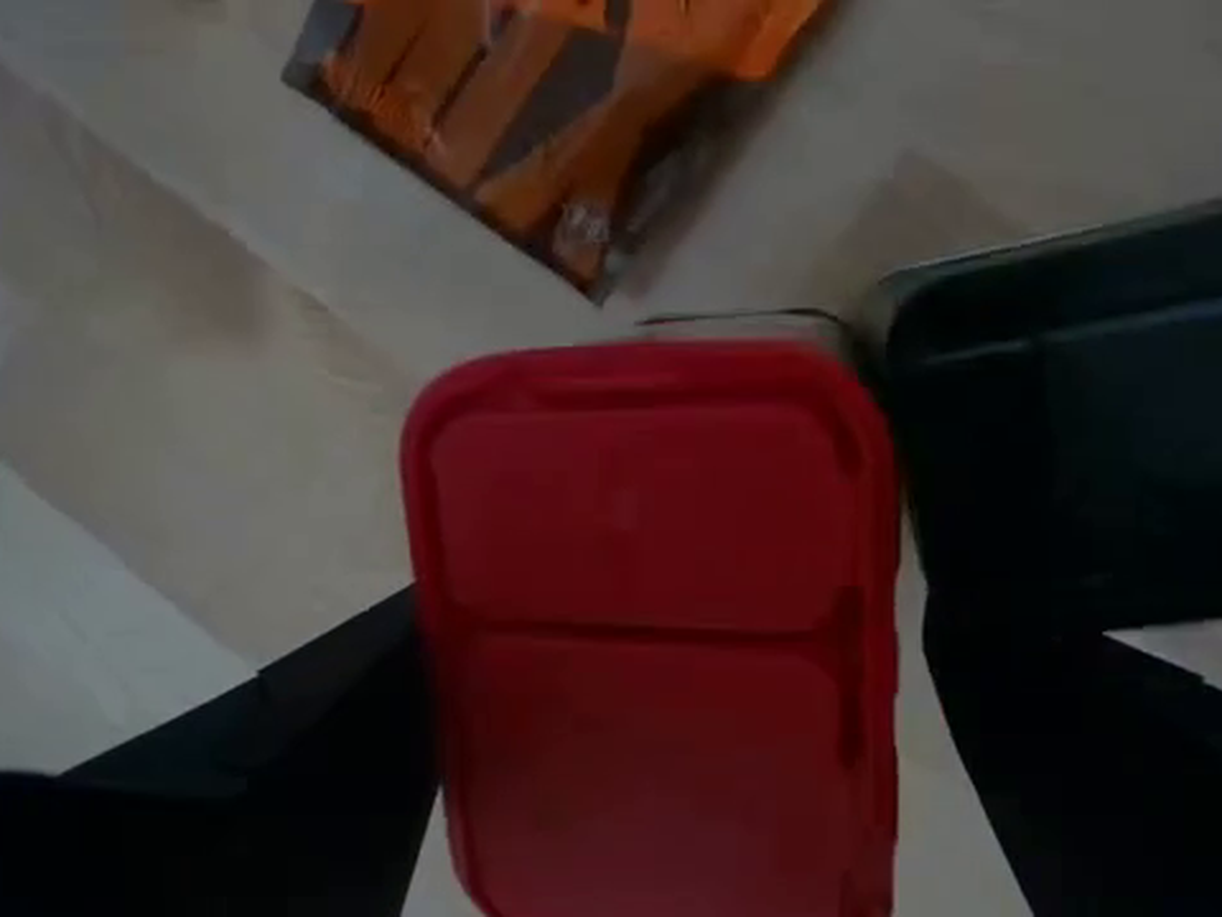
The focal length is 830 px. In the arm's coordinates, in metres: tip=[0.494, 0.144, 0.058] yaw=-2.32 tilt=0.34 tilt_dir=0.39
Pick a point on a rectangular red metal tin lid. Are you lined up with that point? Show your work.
Rectangular red metal tin lid: at (653, 612)
Going straight down, the gripper lands at: (696, 603)
Gap right in the image ≈ 0.003 m
Gap up in the image ≈ 0.011 m
Image right, in the arm's axes = (cos(yaw), sin(yaw)) = (cos(-2.32), sin(-2.32)) = (-0.681, -0.732)
Image up, in the arm's axes = (-sin(yaw), cos(yaw)) = (0.732, -0.681)
Move = gap right * image right + gap up * image up = 0.003 * (-0.681, -0.732) + 0.011 * (0.732, -0.681) = (0.006, -0.010) m
Target = tip + move = (0.494, 0.144) + (0.006, -0.010) = (0.500, 0.134) m
Length of the move = sqrt(0.006^2 + (-0.010)^2) = 0.012 m
Lined up (within 0.02 m)? 0.012 < 0.02, so yes
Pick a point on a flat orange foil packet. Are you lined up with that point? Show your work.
Flat orange foil packet: at (561, 92)
Going straight down, the gripper lands at: (696, 603)
Gap right in the image ≈ -0.029 m
Gap up in the image ≈ 0.070 m
Image right, in the arm's axes = (cos(yaw), sin(yaw)) = (cos(-2.32), sin(-2.32)) = (-0.681, -0.732)
Image up, in the arm's axes = (-sin(yaw), cos(yaw)) = (0.732, -0.681)
Move = gap right * image right + gap up * image up = -0.029 * (-0.681, -0.732) + 0.070 * (0.732, -0.681) = (0.071, -0.026) m
Target = tip + move = (0.494, 0.144) + (0.071, -0.026) = (0.565, 0.118) m
Length of the move = sqrt(0.071^2 + (-0.026)^2) = 0.076 m
Lined up (within 0.02 m)? 0.076 >= 0.02, so no
